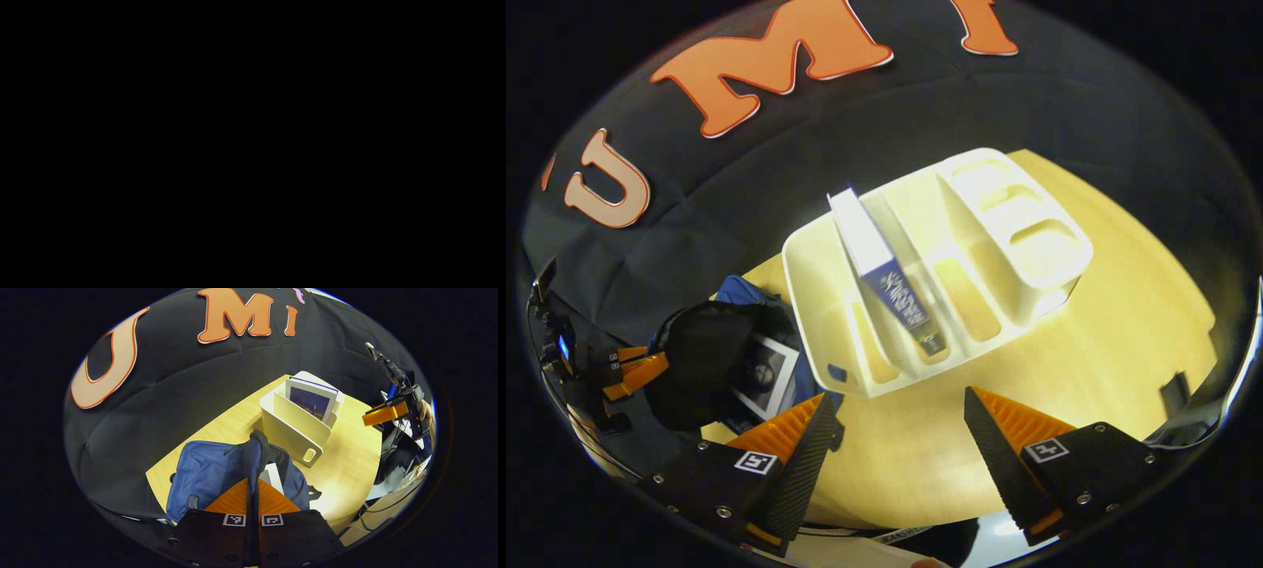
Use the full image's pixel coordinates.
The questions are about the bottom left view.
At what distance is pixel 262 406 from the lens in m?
0.350

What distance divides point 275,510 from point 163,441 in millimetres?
462

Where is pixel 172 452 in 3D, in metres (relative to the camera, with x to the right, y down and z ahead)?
(-0.312, 0.110, 0.436)

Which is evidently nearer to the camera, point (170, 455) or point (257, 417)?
point (170, 455)

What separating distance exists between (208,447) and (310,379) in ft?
1.651

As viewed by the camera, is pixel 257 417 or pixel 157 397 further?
pixel 257 417

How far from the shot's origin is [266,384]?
69.7 centimetres

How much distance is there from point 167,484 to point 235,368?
0.578 metres

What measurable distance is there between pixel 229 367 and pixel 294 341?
20.79 inches

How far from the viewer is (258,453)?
14.9cm

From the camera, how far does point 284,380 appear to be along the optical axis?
0.731 meters

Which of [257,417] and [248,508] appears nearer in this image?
[248,508]

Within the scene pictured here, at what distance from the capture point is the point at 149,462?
371 millimetres

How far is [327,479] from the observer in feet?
1.051

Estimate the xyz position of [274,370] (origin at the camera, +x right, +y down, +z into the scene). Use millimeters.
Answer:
(155, -401, 646)

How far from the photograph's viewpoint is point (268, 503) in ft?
0.287

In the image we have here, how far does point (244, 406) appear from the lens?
601 millimetres
